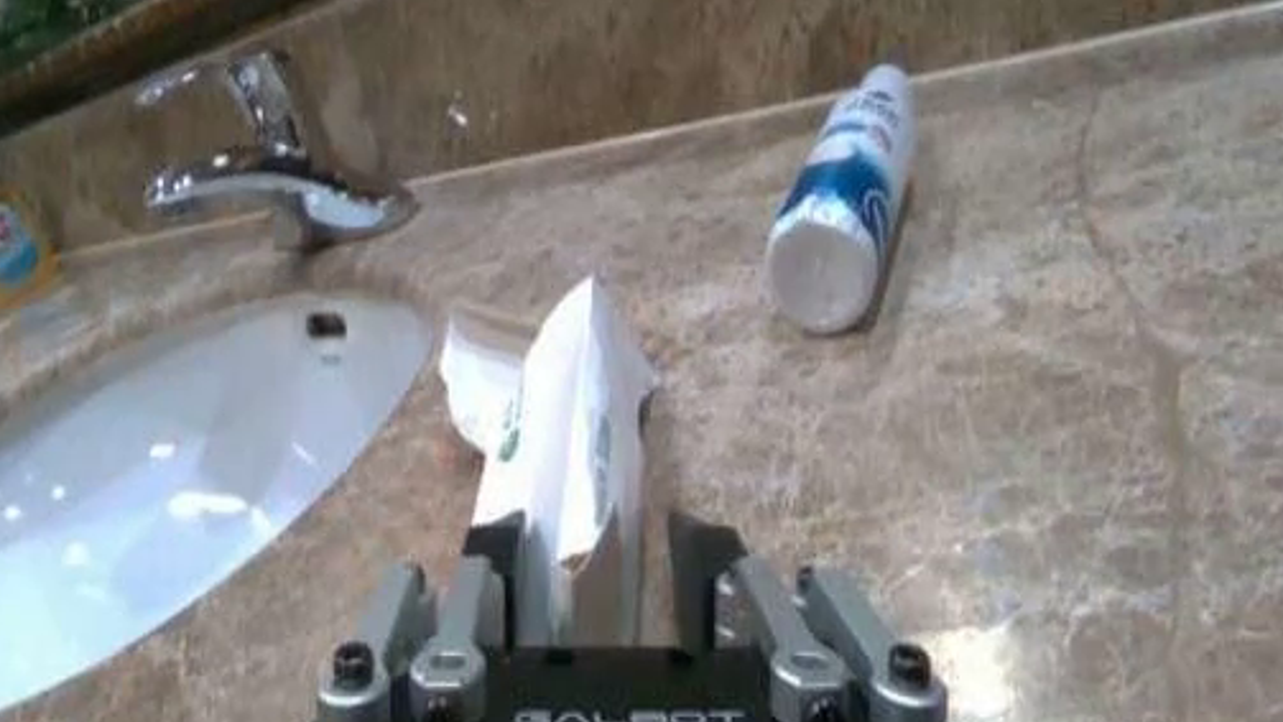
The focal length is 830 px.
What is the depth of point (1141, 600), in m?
0.175
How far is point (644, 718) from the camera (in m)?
0.127
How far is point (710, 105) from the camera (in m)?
0.526
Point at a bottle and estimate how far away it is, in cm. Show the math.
Pixel: (837, 218)
Edges: (798, 180), (895, 213)
Span in pixels = √((895 - 798)² + (213 - 180)²) = 102 px
Actual span ≈ 3.6 cm
Depth = focal length · actual span / span in pixels = 830 · 3.6 / 102 = 29.3 cm
